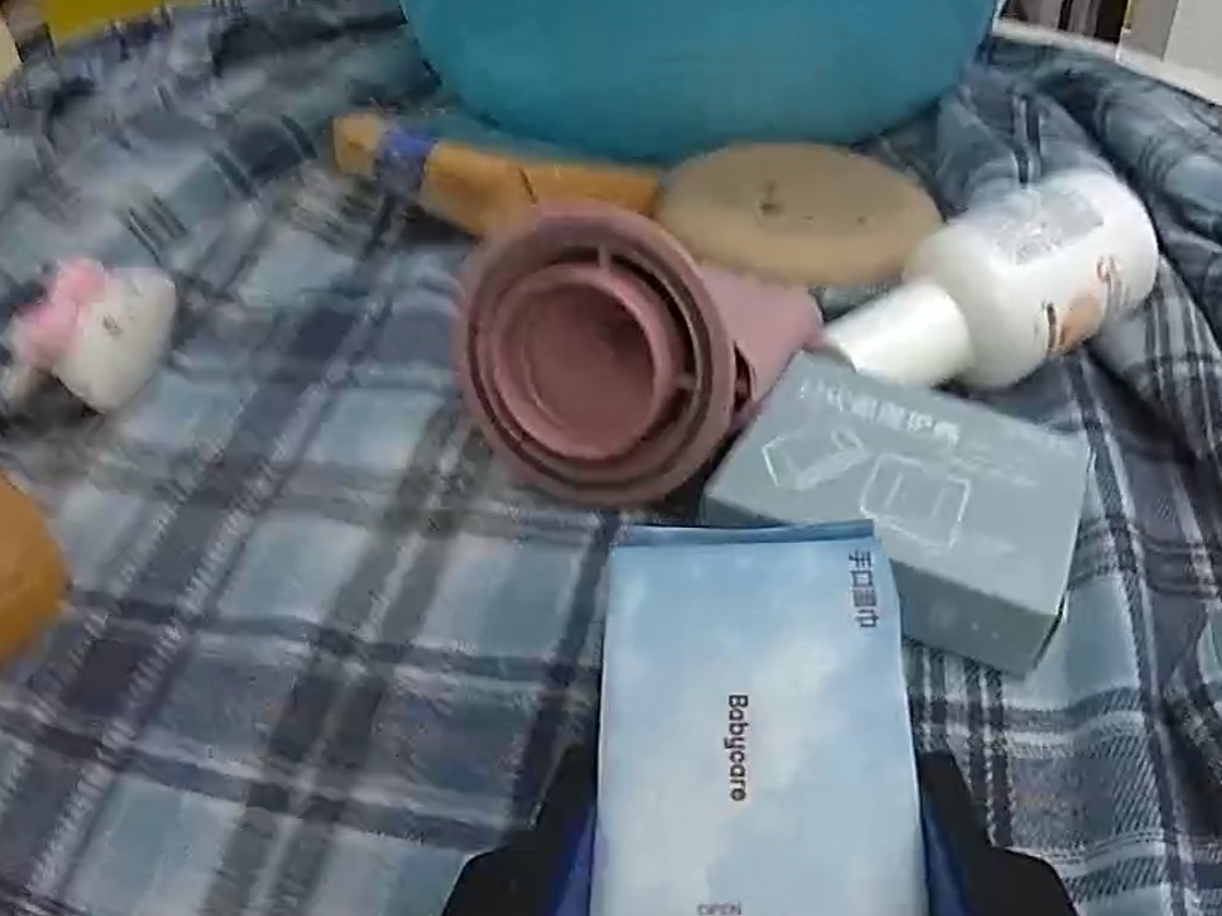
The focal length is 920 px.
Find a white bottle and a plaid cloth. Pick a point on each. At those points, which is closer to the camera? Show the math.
White bottle: at (1039, 269), depth ≈ 18.7 cm
Plaid cloth: at (48, 823), depth ≈ 12.0 cm
Comparison: 12.0 < 18.7
Answer: plaid cloth
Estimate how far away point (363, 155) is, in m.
0.226
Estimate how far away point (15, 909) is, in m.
0.108
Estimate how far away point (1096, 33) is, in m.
2.221
